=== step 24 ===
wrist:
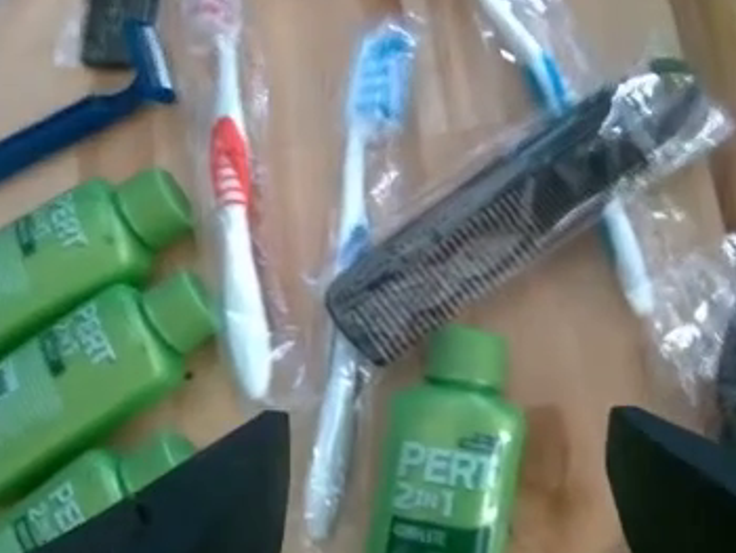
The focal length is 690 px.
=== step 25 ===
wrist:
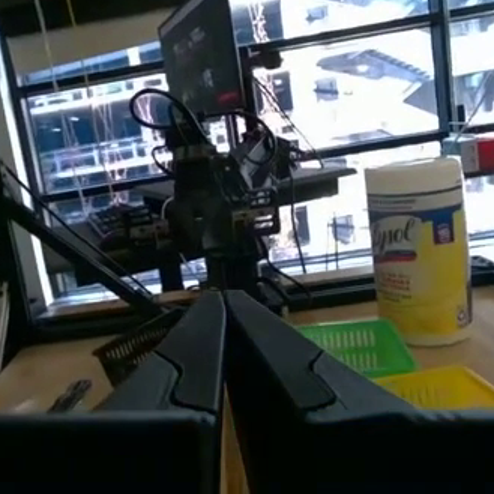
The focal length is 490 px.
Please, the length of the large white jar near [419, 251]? ~0.209 metres.
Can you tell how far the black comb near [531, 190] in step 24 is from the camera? ~0.198 metres.
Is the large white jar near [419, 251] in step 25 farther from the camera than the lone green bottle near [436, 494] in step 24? Yes.
